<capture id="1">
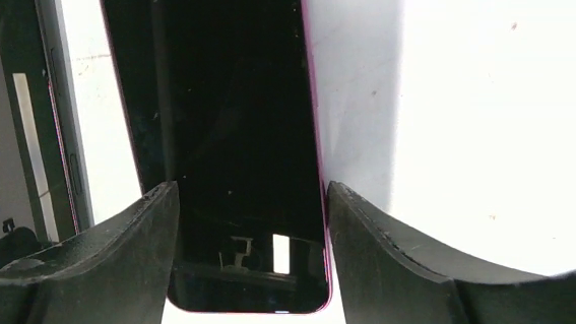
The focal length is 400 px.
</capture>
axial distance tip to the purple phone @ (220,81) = 24 mm
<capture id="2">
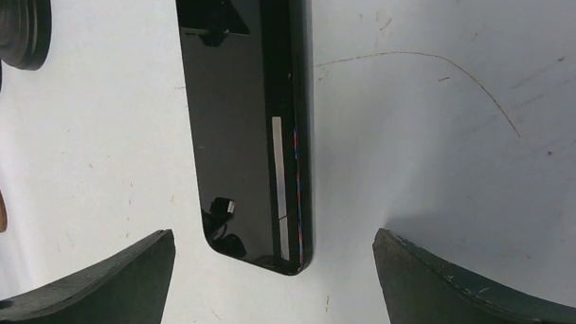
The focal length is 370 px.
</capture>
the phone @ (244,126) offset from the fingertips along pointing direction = 55 mm
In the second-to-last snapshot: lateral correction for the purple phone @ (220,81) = left
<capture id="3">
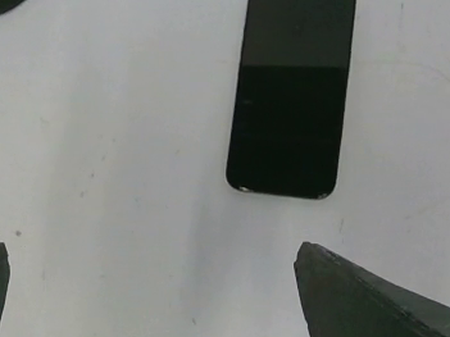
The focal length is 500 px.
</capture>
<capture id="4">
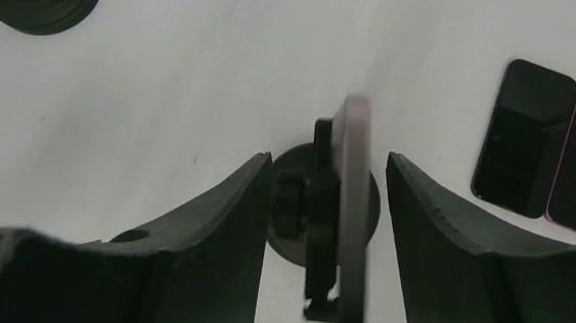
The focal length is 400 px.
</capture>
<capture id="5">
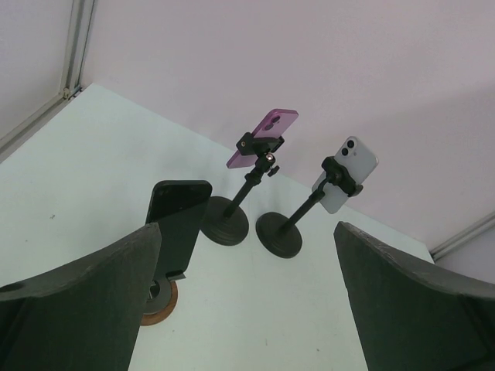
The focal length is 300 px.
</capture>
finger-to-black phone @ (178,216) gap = 221 mm
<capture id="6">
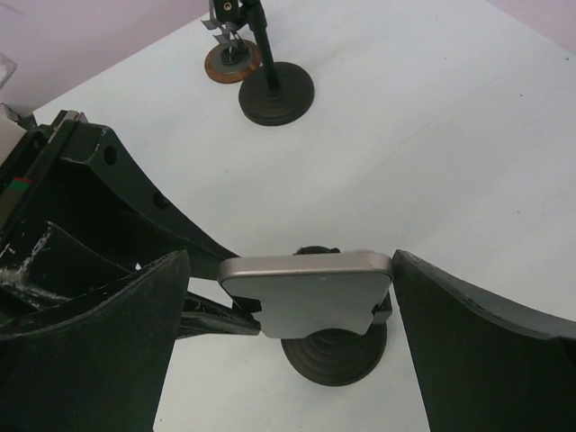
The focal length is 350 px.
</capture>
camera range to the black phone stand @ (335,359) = 349 mm
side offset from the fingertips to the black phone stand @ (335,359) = right: 44 mm
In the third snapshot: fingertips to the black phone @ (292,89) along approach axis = 186 mm
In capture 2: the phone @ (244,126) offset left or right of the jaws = left: 14 mm
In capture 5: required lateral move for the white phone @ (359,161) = right
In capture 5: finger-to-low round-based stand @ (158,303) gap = 341 mm
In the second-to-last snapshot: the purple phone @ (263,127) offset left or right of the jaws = right: 24 mm
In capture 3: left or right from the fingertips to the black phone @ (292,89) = right
